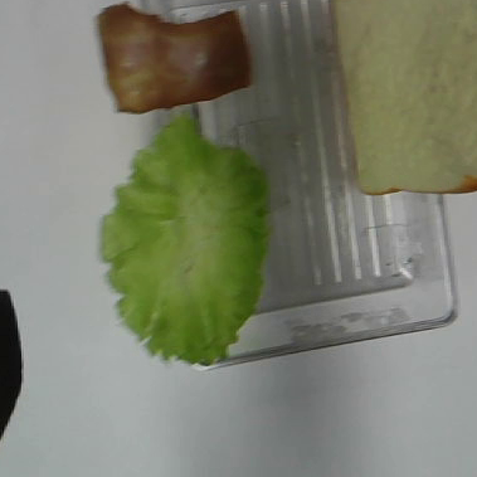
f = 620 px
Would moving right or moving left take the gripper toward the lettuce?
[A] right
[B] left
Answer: B
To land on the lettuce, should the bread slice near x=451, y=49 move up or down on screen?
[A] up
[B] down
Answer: B
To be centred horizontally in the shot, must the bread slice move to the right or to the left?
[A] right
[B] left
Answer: B
